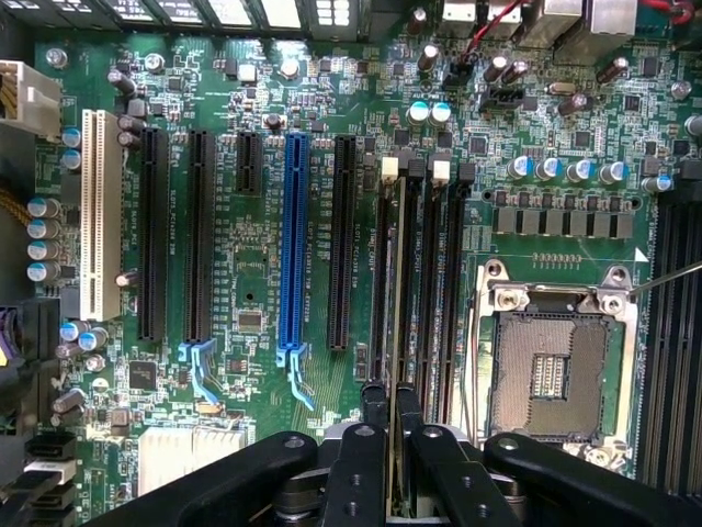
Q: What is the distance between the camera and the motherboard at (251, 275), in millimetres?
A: 192 mm, roughly.
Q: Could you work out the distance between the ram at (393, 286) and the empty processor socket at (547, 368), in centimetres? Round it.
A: Roughly 8 cm.
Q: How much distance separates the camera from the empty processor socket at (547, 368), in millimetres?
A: 193 mm.
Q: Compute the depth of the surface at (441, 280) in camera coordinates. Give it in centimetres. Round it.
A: Its depth is about 19 cm.
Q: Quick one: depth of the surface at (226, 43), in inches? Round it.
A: Looks like 7 in.
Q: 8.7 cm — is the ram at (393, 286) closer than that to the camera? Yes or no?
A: no
